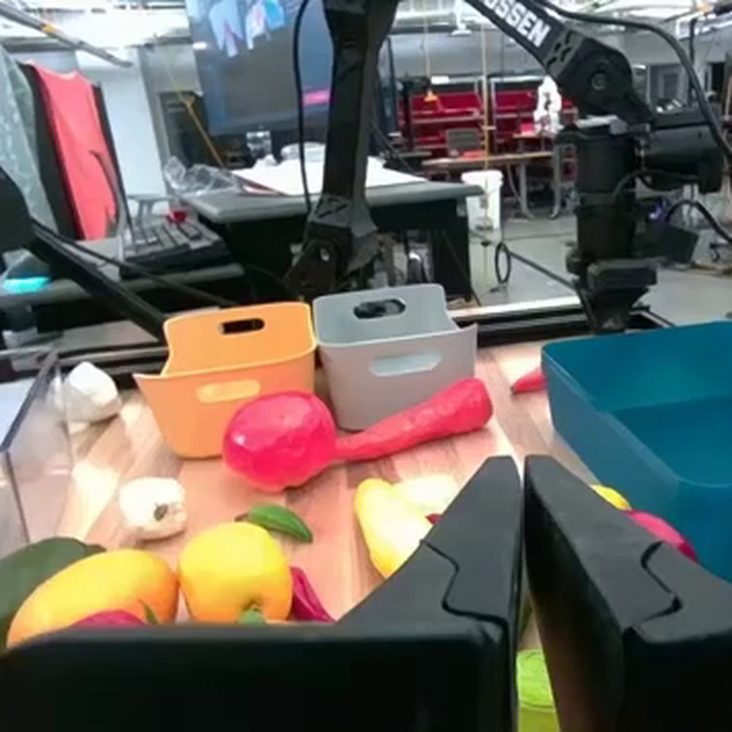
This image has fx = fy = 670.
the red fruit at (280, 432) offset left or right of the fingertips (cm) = left: 13.7
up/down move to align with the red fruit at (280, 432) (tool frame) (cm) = down: 14.8
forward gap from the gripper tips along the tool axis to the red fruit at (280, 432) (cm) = 33.2
